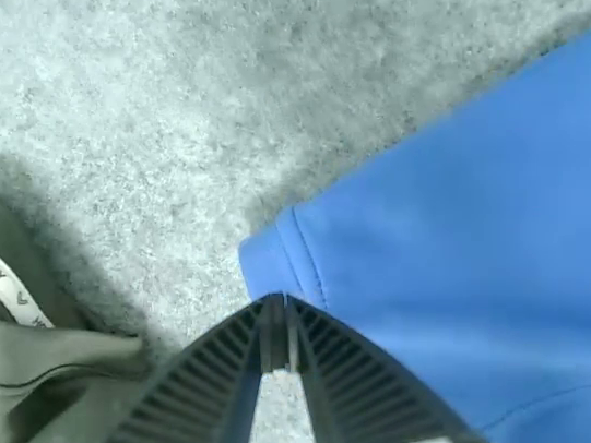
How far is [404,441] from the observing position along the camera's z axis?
8.1 cm

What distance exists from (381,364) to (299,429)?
134 mm

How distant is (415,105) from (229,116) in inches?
2.48

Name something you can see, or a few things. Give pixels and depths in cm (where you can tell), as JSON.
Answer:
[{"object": "olive shirt", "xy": [30, 388], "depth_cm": 17.3}, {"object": "blue shirt", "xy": [488, 235]}]

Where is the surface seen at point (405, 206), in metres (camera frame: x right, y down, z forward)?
(0.036, -0.005, 0.160)

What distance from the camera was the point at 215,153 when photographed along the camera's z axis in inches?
6.84

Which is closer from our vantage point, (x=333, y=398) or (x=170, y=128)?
(x=333, y=398)

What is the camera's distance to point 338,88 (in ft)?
0.535

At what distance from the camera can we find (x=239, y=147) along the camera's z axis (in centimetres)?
17.2

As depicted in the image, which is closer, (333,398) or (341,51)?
(333,398)

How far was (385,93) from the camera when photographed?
164mm

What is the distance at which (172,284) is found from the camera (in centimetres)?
19.5

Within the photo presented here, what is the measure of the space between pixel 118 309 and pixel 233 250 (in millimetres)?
55

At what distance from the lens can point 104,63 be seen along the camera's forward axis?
168 mm

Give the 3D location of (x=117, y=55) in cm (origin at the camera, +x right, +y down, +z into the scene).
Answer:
(-5.9, -5.6, 16.7)

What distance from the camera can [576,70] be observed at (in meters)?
0.153

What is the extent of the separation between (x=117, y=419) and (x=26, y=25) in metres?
0.142
